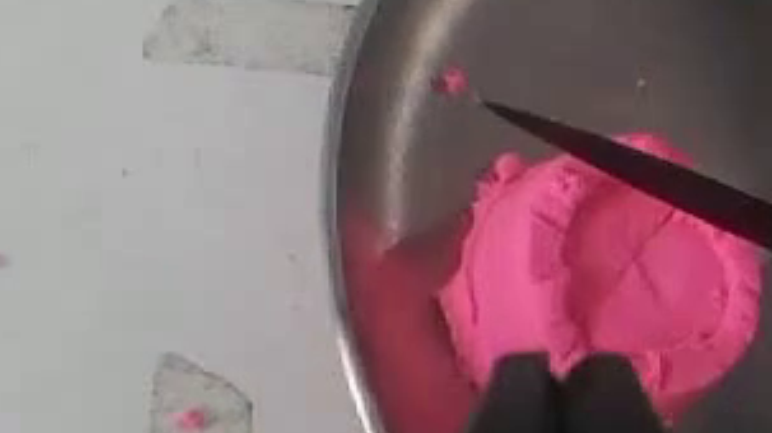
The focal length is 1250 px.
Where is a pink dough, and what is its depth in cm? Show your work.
Location: (582, 268)
Opposite edges: (462, 248), (741, 354)
Span in pixels = sqrt((741 - 462)**2 + (354 - 248)**2) = 298 px
True span ~ 6.9 cm
Distance = focal length * true span / span in pixels = 1250 * 6.9 / 298 = 28.9 cm
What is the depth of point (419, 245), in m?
0.299
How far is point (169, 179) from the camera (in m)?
0.282
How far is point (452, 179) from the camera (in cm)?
31.1
